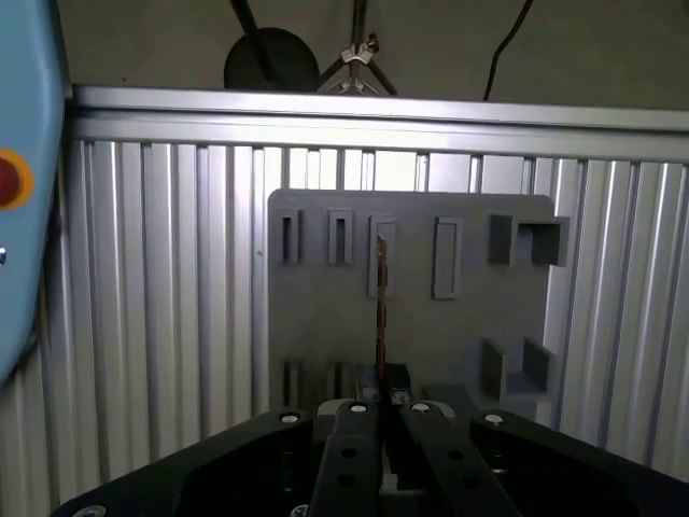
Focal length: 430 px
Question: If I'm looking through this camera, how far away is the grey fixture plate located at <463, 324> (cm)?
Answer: 31.5 cm

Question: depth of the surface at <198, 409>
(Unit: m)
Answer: 0.325 m

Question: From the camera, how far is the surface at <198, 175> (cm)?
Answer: 30.4 cm

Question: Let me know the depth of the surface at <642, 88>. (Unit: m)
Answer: 1.146 m

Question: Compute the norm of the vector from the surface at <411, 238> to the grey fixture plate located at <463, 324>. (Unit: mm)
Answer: 76 mm

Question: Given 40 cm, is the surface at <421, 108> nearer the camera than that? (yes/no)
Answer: yes

